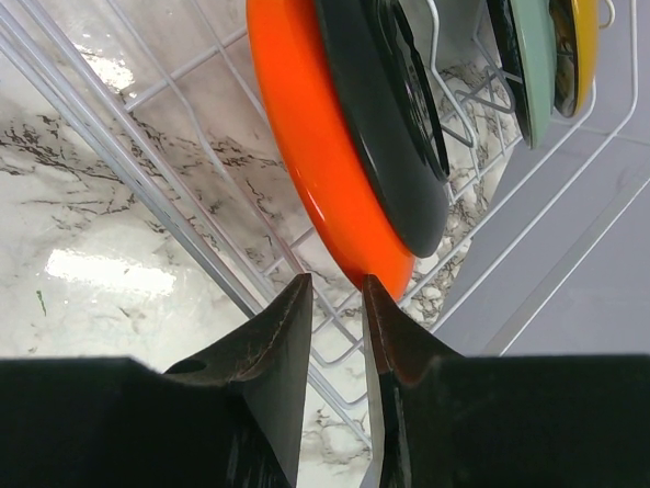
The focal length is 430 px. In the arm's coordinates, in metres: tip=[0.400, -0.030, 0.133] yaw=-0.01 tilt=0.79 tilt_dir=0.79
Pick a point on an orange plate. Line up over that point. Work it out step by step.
Orange plate: pixel (315, 143)
Spot straight below the gripper: (220, 207)
Error right in the image: about -0.004 m
Error up in the image: about 0.048 m
Image right, in the arm's axes = (cos(yaw), sin(yaw)) = (cos(-0.01), sin(-0.01)) = (1.000, -0.010)
Image up, in the arm's axes = (-sin(yaw), cos(yaw)) = (0.010, 1.000)
Move = error right * image right + error up * image up = -0.004 * (1.000, -0.010) + 0.048 * (0.010, 1.000) = (-0.004, 0.048) m
Goal = tip + move = (0.400, -0.030) + (-0.004, 0.048) = (0.396, 0.018) m
Distance to move = sqrt((-0.004)^2 + 0.048^2) = 0.048 m
Already lined up (within 0.02 m)? 0.048 >= 0.02, so no
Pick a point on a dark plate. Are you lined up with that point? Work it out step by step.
Dark plate: pixel (378, 76)
Spot straight below the gripper: (220, 207)
Error right in the image: about 0.027 m
Error up in the image: about 0.068 m
Image right, in the arm's axes = (cos(yaw), sin(yaw)) = (cos(-0.01), sin(-0.01)) = (1.000, -0.010)
Image up, in the arm's axes = (-sin(yaw), cos(yaw)) = (0.010, 1.000)
Move = error right * image right + error up * image up = 0.027 * (1.000, -0.010) + 0.068 * (0.010, 1.000) = (0.028, 0.068) m
Goal = tip + move = (0.400, -0.030) + (0.028, 0.068) = (0.428, 0.038) m
Distance to move = sqrt(0.028^2 + 0.068^2) = 0.074 m
Lined up (within 0.02 m)? 0.074 >= 0.02, so no
